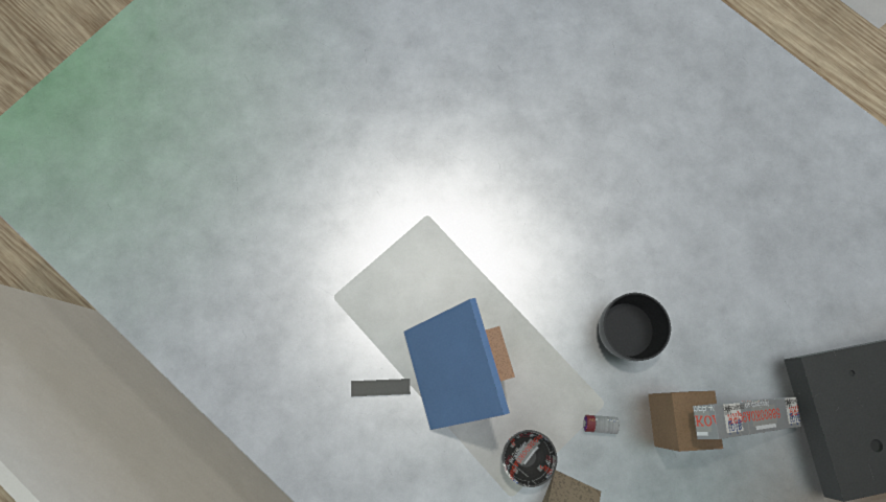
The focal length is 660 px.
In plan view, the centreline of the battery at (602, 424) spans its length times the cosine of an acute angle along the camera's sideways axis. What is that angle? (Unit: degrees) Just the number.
4
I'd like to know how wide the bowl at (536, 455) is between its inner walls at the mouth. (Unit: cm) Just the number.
8
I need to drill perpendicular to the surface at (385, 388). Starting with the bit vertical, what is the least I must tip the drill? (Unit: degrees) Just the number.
0
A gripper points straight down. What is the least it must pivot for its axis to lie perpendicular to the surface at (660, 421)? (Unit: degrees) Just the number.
90
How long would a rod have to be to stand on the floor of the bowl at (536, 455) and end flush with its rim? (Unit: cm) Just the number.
4
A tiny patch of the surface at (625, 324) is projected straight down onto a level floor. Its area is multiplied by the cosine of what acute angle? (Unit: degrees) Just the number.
0
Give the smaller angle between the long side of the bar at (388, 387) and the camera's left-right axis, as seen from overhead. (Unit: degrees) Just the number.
2
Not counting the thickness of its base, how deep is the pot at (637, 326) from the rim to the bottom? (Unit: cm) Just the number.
5
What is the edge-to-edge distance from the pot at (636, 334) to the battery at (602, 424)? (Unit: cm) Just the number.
9
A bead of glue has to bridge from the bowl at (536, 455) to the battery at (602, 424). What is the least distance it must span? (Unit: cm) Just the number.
6
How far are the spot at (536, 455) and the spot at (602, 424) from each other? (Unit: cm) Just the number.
11
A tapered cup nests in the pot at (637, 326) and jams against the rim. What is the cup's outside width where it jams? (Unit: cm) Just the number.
10
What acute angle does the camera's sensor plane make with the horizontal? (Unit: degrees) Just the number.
13
